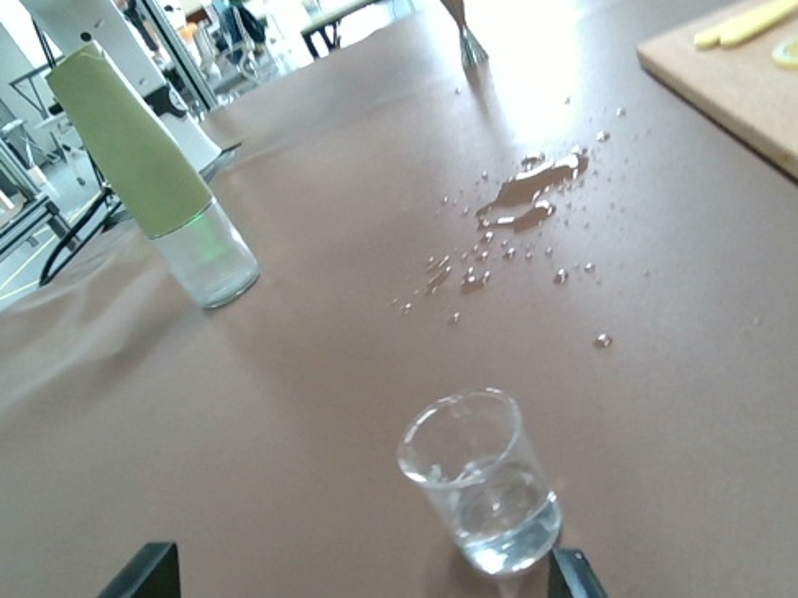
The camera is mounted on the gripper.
What distance along the pointing axis separates the jaws from the wet spill at (531, 188)? -> 0.371 m
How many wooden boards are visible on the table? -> One board
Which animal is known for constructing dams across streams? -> The beaver is known for constructing dams across streams.
Along the viewing direction, how far away is the wooden cutting board at (770, 97)? -> 0.425 m
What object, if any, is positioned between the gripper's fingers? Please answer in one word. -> Glass
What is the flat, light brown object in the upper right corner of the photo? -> It is a wooden cutting board.
how to center the jaws on the wooden cutting board at (770, 97)? left or right, up or down, how much -> right 0.256 m / up 0.185 m
